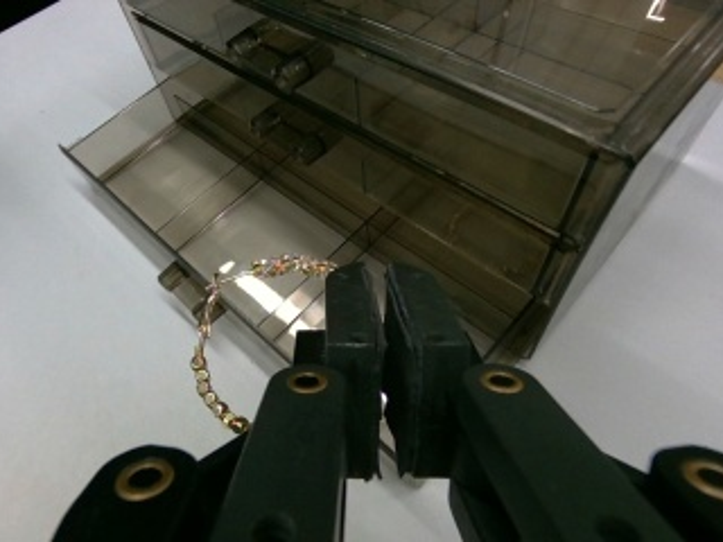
the point at (523,339) vs the point at (362,353) farther: The point at (523,339).
the point at (437,324) camera range: 8.0 centimeters.
the point at (340,380)/the point at (428,486) farther from lens: The point at (428,486).
the point at (28,213) compared to the point at (495,333), nearer: The point at (495,333).
distance between the point at (340,380) and the point at (428,486): 11.6 centimeters.
